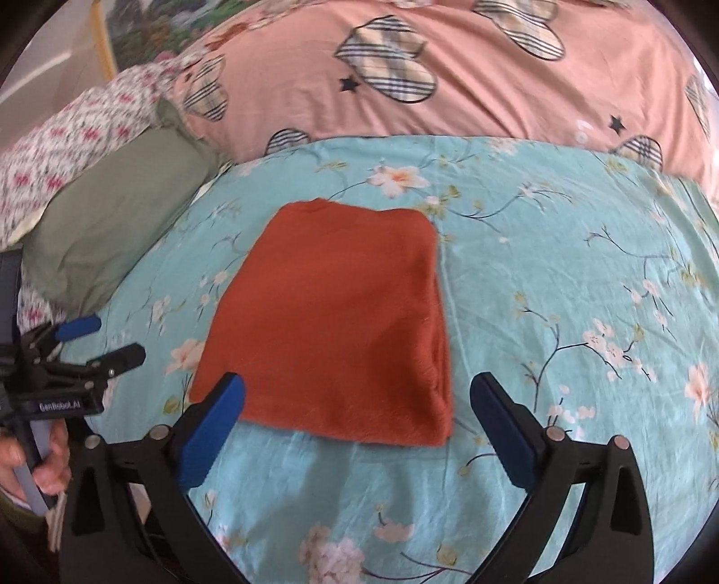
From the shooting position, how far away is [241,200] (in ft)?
1.694

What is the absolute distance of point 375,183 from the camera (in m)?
0.439

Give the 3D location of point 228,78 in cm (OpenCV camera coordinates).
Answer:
(-31.1, -53.0, 45.8)

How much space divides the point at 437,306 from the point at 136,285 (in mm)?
551

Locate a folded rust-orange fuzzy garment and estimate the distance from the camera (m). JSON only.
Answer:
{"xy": [342, 328], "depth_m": 0.237}

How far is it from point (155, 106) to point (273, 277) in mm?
755

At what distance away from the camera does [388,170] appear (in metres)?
0.453

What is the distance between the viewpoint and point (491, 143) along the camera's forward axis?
0.412 m

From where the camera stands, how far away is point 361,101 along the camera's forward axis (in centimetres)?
44.9

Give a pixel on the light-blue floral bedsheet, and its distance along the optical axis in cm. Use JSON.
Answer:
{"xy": [561, 270], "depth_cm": 24.1}

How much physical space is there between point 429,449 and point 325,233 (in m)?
0.263

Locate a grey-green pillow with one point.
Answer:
[117, 224]

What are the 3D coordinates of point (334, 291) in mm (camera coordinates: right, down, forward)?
(-21, -6, 265)

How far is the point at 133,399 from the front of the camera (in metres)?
0.286

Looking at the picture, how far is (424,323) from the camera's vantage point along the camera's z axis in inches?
8.34

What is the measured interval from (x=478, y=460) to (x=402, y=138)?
544 millimetres

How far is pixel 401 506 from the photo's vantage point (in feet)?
0.474

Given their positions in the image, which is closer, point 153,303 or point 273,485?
point 273,485

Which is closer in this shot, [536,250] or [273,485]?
[273,485]

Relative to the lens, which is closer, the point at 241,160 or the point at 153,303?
the point at 153,303
